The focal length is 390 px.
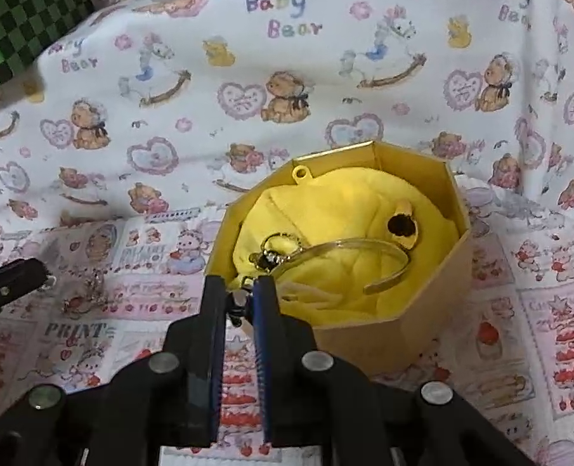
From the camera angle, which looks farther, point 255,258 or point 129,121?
point 129,121

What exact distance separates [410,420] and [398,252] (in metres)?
0.112

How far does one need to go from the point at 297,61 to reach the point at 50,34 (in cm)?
17.6

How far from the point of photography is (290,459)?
0.142 metres

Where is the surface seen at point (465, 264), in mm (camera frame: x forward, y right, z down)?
(150, 75, 14)

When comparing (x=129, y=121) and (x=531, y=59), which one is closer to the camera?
(x=531, y=59)

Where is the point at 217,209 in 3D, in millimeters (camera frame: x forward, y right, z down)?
(265, -48, -16)

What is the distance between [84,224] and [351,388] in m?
0.281

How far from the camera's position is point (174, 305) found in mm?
217

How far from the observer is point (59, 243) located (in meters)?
0.279

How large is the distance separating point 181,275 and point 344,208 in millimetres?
106

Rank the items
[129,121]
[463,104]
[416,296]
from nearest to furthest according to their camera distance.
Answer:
1. [416,296]
2. [463,104]
3. [129,121]

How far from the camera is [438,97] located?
199mm

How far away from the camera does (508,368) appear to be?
0.150 meters

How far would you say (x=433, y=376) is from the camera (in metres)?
0.155

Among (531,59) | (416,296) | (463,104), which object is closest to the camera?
(416,296)

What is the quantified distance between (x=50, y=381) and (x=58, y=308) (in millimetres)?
60

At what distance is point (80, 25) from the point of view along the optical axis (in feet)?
0.725

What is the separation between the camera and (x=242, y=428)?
0.515 ft

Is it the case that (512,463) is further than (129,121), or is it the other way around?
(129,121)

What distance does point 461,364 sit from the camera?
0.514 ft

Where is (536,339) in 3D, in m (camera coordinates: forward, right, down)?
(0.157, 0.123, 0.055)

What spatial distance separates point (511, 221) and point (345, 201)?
107mm
